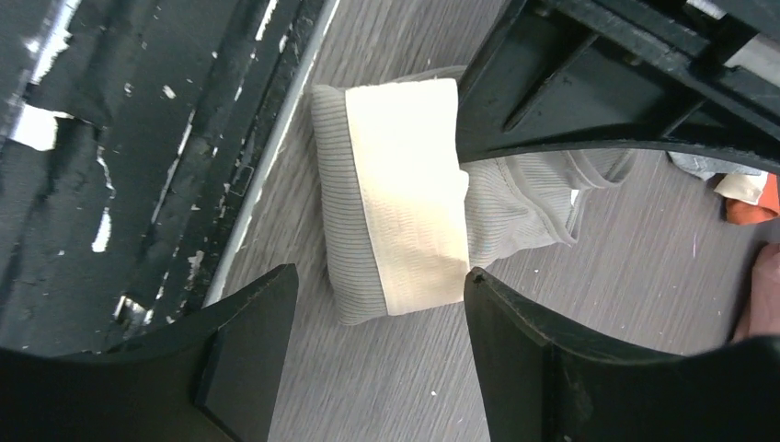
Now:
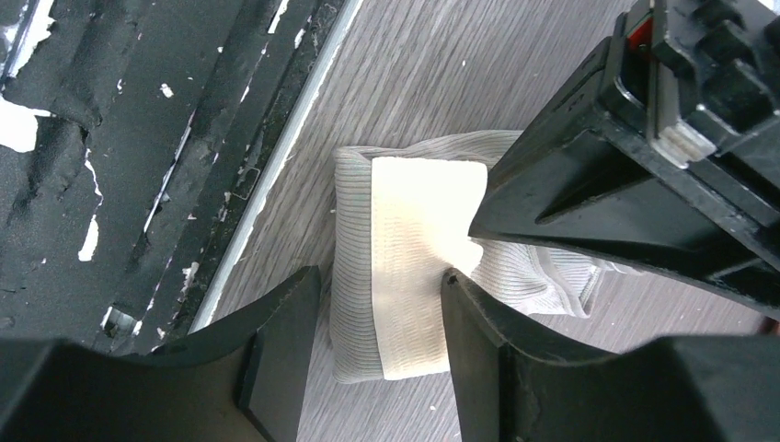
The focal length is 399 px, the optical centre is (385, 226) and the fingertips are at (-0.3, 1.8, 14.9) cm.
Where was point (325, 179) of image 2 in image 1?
[313, 169]
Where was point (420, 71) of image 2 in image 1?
[391, 69]
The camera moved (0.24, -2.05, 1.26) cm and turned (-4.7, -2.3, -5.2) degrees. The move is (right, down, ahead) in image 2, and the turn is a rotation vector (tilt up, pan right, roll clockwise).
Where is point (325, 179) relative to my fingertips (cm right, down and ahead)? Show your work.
Same point in image 1: (313, 169)
Lens distortion: small
With the camera's turn undone = (313, 169) rotated by (4.7, 2.3, 5.2) degrees = (335, 130)
Parallax in y = 130 − 179 = -49 px
Pixels from centre = 130 − 226 = -96 px
Depth = (focal length × move down − pixels from centre × move ahead) ÷ parallax = (399 × (-2.05) − (-96) × 1.26) ÷ (-49) = (-817.95 − (-120.96)) ÷ (-49) = -696.99 ÷ (-49) = 14.2 cm
Right of the camera = (x − centre x) × depth ÷ focal length = (325 − 385) × 14.2 ÷ 399 = -2.1 cm
Down from the camera = (y − centre y) × depth ÷ focal length = (179 − 226) × 14.2 ÷ 399 = -1.7 cm
Offset = (right, down, depth) − fingertips = (-2.1, -1.7, 14.2) − (-0.3, 1.8, 14.9) = (-1.8, -3.5, -0.7) cm
Would closing now pinch that exact spot? no
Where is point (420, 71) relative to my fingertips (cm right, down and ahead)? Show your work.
Same point in image 1: (391, 69)
Lens distortion: small
With the camera's turn undone = (391, 69) rotated by (4.7, 2.3, 5.2) degrees = (424, 31)
Parallax in y = 31 − 71 = -40 px
Pixels from centre = 31 − 226 = -195 px
Depth = (focal length × move down − pixels from centre × move ahead) ÷ parallax = (399 × (-2.05) − (-195) × 1.26) ÷ (-40) = (-817.95 − (-245.7)) ÷ (-40) = -572.25 ÷ (-40) = 14.3 cm
Right of the camera = (x − centre x) × depth ÷ focal length = (420 − 385) × 14.3 ÷ 399 = 1.3 cm
Down from the camera = (y − centre y) × depth ÷ focal length = (71 − 226) × 14.3 ÷ 399 = -5.6 cm
Offset = (right, down, depth) − fingertips = (1.3, -5.6, 14.3) − (-0.3, 1.8, 14.9) = (1.6, -7.4, -0.6) cm
Would closing now pinch that exact spot? no
